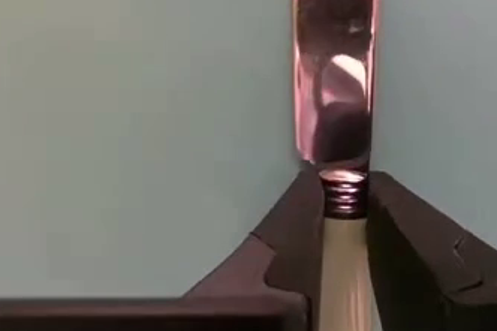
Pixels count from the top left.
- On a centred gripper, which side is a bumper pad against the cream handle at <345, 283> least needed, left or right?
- left
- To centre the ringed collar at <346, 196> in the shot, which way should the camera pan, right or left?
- right
